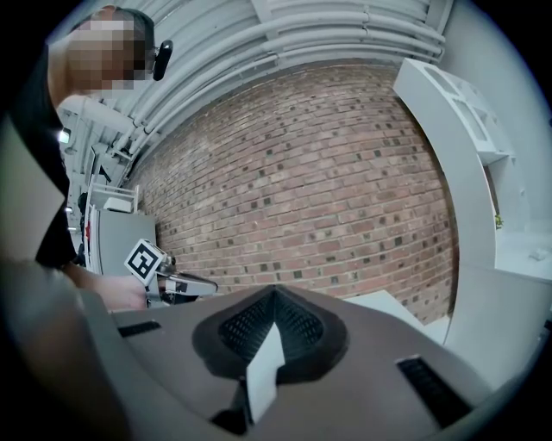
Prompt: The spot at (364, 185) vs the spot at (207, 192), which is nearer the lens?
Response: the spot at (364, 185)

Prompt: The spot at (172, 127) vs the spot at (386, 225), which is nearer the lens?
Response: the spot at (386, 225)

Prompt: The spot at (275, 170) vs the spot at (362, 235), which is nearer the lens?
Response: the spot at (362, 235)

Prompt: Not the pixel distance, the real one: how far is the spot at (364, 185) from the spot at (386, 225)? Round it. Say it as you would aloud.
Response: twenty-three centimetres

Prompt: At what distance from the camera does the spot at (376, 172) appear? Round it. Say it as you would aloud.
Response: fifty-five centimetres

